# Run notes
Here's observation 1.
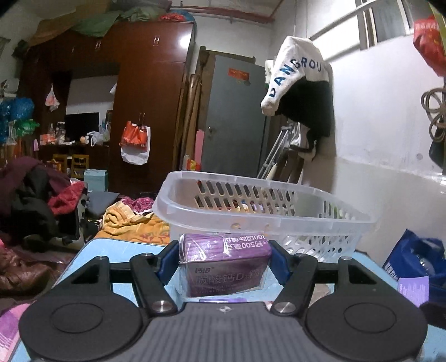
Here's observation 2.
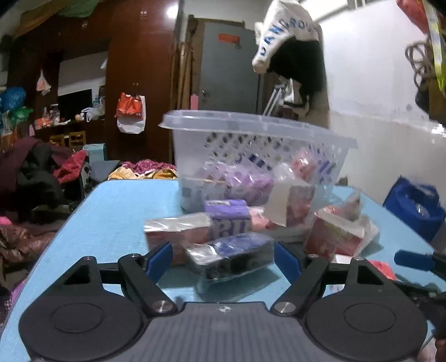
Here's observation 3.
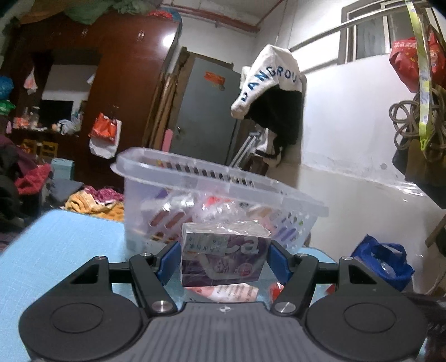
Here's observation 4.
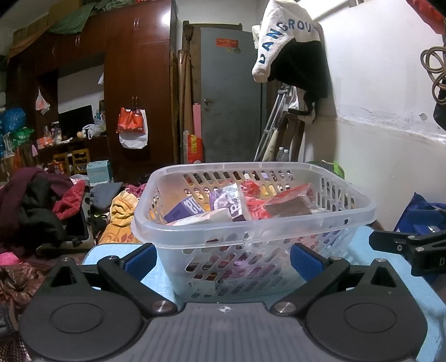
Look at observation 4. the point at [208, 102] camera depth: 233.4 cm
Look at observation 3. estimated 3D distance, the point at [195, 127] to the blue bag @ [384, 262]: 243.8 cm
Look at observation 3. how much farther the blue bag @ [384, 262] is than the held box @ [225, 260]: 42.4 cm
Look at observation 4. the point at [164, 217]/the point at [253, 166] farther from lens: The point at [253, 166]
